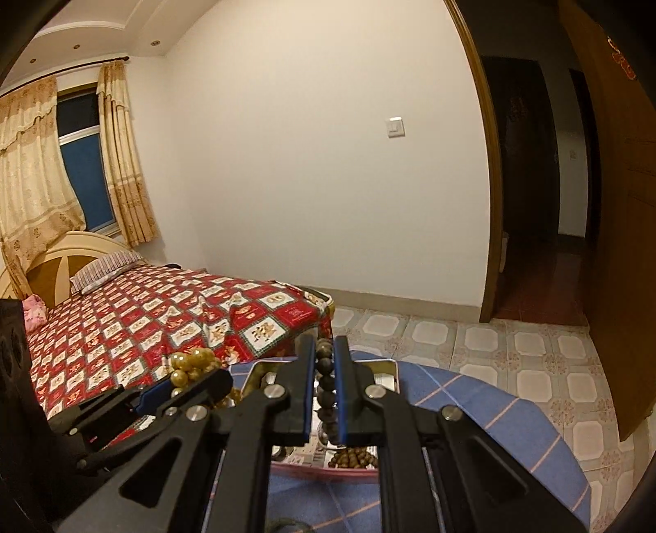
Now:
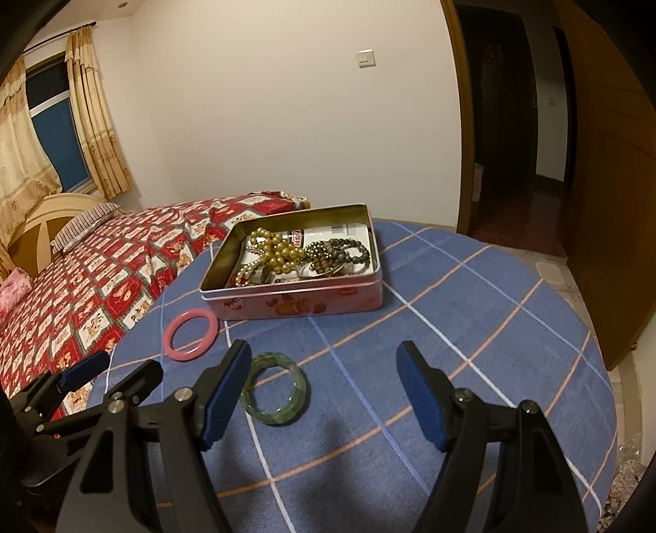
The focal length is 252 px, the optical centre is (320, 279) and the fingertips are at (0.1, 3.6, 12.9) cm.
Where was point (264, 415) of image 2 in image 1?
out of view
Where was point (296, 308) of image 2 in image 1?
[314, 476]
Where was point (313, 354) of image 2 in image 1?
[327, 521]
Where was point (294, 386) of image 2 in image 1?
out of view
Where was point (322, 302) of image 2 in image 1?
[340, 477]
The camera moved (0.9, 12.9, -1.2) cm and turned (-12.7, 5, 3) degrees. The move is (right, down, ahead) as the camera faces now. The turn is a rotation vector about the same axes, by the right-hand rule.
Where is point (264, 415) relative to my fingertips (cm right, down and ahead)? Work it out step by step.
Same point in image 1: out of view, so can't triangulate
Depth by eye ≈ 16.9 cm
Right of the camera ≈ -4.3 cm
Down from the camera ≈ 10.4 cm
Offset = (right, down, depth) − fingertips = (-4.3, 10.4, 16.9) − (0.1, 3.6, 12.9) = (-4.4, 6.8, 4.0) cm
Between the fingers? no
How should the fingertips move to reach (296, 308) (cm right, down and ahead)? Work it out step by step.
Same point in image 1: (314, 476)
Lens distortion: too large to triangulate
Depth by eye ≈ 25.7 cm
Right of the camera = (x − centre x) × depth ÷ focal length = (296 − 320) × 25.7 ÷ 252 = -2.4 cm
Down from the camera = (y − centre y) × depth ÷ focal length = (308 − 279) × 25.7 ÷ 252 = 3.0 cm
Offset = (right, down, depth) − fingertips = (-2.4, 3.0, 25.7) − (0.1, 3.6, 12.9) = (-2.5, -0.6, 12.8) cm
Between the fingers? no
